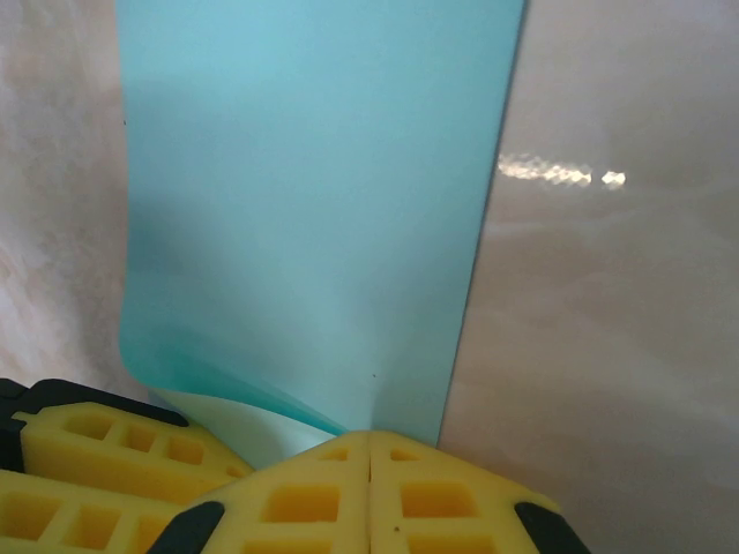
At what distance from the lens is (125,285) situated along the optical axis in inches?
5.14

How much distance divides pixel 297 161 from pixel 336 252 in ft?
0.061

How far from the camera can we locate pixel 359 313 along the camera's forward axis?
0.086 metres

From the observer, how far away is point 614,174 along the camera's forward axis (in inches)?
2.27

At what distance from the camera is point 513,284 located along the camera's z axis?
0.224ft

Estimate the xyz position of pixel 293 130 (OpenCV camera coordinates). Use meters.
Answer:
(-0.014, -0.028, 0.084)

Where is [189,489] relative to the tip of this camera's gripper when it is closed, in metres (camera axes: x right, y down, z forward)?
(-0.043, 0.013, 0.012)

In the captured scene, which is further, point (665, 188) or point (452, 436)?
point (452, 436)

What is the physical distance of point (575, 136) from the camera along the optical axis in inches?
2.33

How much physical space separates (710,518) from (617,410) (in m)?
0.018

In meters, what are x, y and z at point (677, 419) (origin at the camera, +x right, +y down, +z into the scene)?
(0.041, 0.019, 0.060)

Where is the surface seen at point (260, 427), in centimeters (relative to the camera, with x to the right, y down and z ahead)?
(-2.7, 3.6, 11.1)

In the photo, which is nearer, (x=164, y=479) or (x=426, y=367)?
(x=426, y=367)

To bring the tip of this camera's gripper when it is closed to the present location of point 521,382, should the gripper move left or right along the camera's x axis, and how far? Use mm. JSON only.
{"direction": "right", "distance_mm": 23}

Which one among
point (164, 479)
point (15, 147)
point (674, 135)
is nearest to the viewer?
point (674, 135)

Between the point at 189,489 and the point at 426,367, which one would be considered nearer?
the point at 426,367

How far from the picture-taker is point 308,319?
3.67 inches

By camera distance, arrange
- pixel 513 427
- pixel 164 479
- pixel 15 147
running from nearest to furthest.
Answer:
pixel 513 427 < pixel 164 479 < pixel 15 147

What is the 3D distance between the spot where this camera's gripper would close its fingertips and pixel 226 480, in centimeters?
4.1

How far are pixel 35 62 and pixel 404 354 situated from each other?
0.440 feet

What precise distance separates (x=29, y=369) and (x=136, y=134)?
14.3cm

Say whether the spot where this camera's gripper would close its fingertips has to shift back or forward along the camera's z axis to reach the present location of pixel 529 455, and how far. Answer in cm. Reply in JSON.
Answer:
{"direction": "back", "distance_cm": 2.0}

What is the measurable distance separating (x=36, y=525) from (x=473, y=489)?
0.079 m

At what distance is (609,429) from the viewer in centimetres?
6.6

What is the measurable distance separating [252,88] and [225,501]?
72 millimetres

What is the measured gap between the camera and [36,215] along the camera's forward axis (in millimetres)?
152

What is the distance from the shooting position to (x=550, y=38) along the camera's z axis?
0.058 meters
